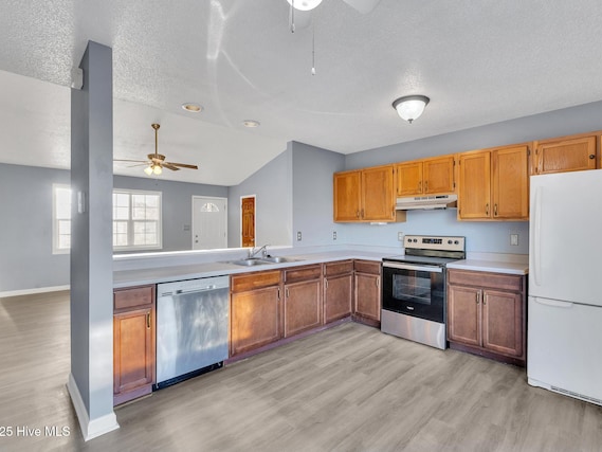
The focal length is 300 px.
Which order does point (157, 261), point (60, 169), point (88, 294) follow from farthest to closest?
point (60, 169) > point (157, 261) > point (88, 294)

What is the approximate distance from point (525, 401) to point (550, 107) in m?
2.66

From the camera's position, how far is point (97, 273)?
2.01 m

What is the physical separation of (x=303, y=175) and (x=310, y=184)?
19cm

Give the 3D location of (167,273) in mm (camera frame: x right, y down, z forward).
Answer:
(-1127, 405, 2633)

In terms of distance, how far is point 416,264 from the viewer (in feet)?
10.9

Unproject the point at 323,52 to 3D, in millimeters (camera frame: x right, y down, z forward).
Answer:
(152, -1154, 2021)

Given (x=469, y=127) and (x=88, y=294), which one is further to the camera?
(x=469, y=127)

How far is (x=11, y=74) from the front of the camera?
10.4 feet

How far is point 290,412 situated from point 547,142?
3214mm

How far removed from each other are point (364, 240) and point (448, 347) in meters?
1.93

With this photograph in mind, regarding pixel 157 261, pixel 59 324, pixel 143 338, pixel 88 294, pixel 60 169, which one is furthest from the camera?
pixel 60 169

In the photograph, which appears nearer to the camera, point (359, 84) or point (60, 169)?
point (359, 84)

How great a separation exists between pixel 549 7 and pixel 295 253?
134 inches

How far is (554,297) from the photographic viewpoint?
2.34m

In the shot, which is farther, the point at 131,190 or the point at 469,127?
the point at 131,190

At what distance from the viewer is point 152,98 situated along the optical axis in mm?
2821

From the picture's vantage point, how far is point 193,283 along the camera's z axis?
2.61 meters

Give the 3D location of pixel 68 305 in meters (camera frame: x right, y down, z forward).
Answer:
(-3.78, 1.29, 5.12)

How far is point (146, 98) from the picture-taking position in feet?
9.25

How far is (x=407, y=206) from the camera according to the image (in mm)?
3744

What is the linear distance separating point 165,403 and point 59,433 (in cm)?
61

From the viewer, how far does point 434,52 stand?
1.99m
